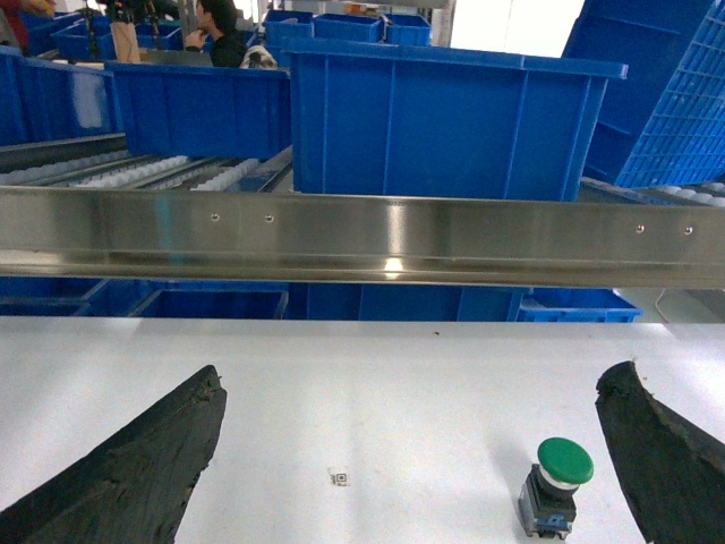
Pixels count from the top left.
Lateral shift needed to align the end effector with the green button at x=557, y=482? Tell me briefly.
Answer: 12.1 centimetres right.
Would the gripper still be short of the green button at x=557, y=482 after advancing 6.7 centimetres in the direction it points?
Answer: Yes
